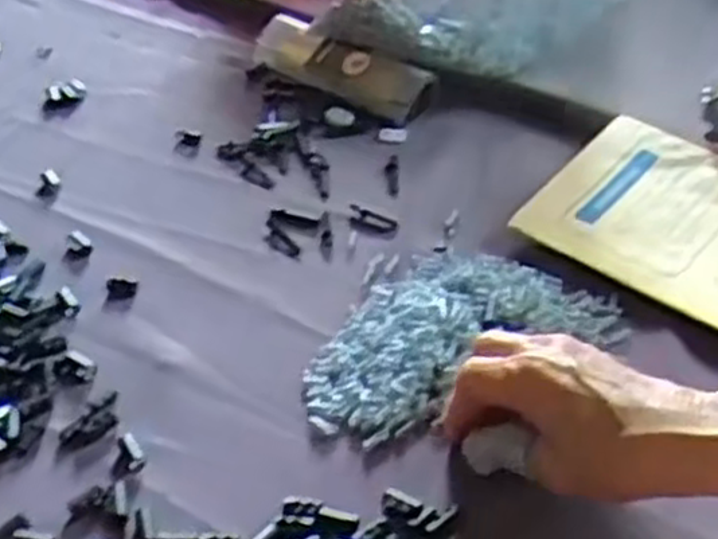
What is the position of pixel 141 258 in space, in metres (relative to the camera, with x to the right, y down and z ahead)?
(-0.136, -0.007, 0.593)

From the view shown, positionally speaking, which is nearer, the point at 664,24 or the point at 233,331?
the point at 233,331

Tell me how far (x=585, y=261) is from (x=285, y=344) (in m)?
0.181

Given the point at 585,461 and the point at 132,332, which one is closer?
the point at 585,461

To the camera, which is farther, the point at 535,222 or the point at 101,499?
the point at 535,222

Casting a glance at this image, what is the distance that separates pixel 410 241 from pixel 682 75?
301mm

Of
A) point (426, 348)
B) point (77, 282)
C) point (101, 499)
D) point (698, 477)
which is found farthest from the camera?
point (77, 282)

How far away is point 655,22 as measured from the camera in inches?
29.42

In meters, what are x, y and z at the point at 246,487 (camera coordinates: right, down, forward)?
(-0.054, 0.103, 0.460)

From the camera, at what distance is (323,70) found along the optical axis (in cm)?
73.2

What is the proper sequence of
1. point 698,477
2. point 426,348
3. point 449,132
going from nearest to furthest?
point 698,477
point 426,348
point 449,132

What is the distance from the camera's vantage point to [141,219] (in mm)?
624

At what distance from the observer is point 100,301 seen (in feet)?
1.860

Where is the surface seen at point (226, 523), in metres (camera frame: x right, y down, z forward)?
(-0.061, 0.116, 0.445)

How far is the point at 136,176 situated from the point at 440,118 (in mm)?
223

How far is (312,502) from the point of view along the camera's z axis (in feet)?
1.480

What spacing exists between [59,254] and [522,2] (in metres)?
0.381

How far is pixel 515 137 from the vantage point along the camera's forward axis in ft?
2.269

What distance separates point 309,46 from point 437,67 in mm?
115

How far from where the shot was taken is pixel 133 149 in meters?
0.686

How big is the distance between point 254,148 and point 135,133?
0.343ft

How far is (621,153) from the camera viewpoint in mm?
629

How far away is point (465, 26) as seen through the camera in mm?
715
